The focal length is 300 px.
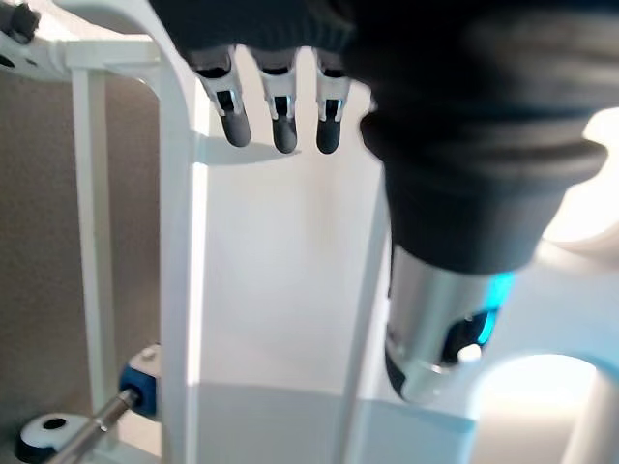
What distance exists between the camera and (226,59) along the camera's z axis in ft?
0.347

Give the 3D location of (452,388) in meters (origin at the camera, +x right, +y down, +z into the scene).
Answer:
(0.076, 0.078, 0.169)

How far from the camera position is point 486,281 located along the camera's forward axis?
0.204 feet

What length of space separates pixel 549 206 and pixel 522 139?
14 mm

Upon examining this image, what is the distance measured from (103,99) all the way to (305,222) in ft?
1.078

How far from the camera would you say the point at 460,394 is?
17.0cm

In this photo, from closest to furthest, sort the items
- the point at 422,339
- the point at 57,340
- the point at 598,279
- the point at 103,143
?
the point at 422,339, the point at 598,279, the point at 103,143, the point at 57,340

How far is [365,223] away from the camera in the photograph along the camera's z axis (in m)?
0.164

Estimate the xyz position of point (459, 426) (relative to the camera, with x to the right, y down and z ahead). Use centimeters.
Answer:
(8.2, 10.2, 17.3)

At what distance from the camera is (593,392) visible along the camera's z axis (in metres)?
0.157

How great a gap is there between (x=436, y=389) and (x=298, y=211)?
0.380ft

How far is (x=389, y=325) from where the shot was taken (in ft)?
0.273

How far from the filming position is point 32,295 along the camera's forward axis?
416mm

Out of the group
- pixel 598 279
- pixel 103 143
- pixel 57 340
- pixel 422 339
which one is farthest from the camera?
pixel 57 340

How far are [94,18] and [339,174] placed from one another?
0.156 m

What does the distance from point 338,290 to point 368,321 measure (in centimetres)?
2.4

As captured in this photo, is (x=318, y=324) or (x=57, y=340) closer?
(x=318, y=324)

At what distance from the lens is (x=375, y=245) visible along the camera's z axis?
165mm

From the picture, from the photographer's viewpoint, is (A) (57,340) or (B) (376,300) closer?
(B) (376,300)

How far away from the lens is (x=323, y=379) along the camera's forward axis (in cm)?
18.8

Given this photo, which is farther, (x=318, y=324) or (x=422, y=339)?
(x=318, y=324)

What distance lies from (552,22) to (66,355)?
62.9cm

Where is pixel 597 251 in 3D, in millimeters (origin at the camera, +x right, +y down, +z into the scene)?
(138, 2, 148)
